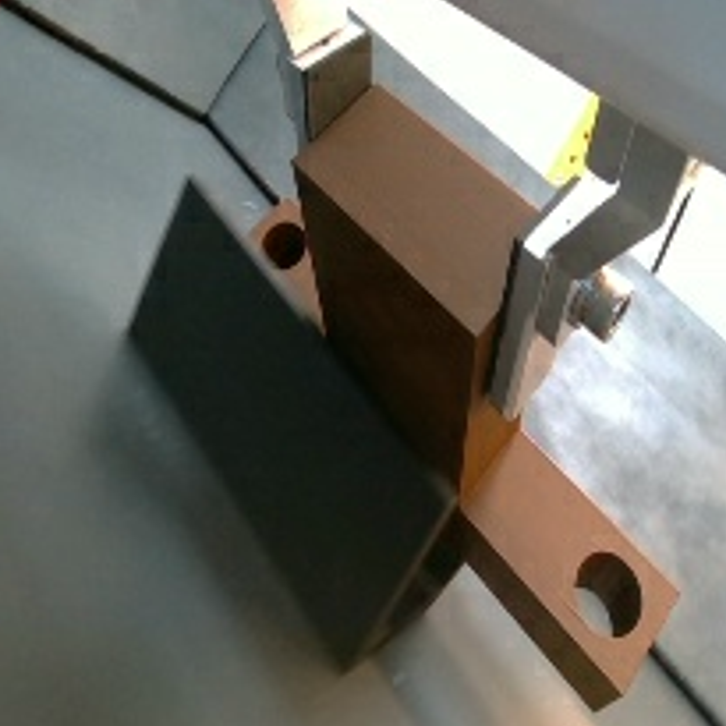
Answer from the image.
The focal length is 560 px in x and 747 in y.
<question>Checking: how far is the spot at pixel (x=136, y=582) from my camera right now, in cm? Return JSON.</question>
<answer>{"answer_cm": 12.8}</answer>
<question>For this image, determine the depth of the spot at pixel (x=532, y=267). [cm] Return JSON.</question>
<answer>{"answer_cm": 10.4}</answer>
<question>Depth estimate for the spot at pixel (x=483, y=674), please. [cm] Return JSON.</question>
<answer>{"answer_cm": 19.0}</answer>
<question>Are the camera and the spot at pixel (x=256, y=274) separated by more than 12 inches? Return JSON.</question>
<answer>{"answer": false}</answer>
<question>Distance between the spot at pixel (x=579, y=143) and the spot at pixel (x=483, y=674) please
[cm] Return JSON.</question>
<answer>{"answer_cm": 43.5}</answer>
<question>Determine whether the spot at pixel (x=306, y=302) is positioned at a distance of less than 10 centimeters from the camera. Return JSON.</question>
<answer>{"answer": false}</answer>
